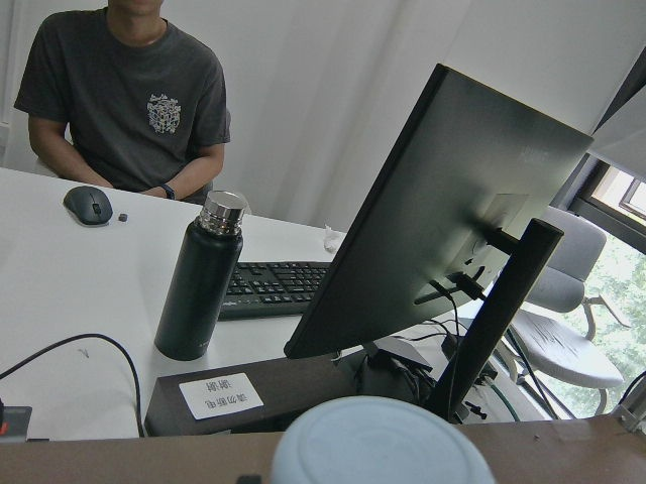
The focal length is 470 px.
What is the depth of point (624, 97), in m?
2.06
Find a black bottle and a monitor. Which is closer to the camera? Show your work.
Black bottle: at (212, 246), depth ≈ 54.4 cm
Monitor: at (476, 163), depth ≈ 47.0 cm
Compare the depths: 47.0 < 54.4
Answer: monitor
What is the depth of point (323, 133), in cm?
207.3
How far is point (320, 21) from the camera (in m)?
2.13
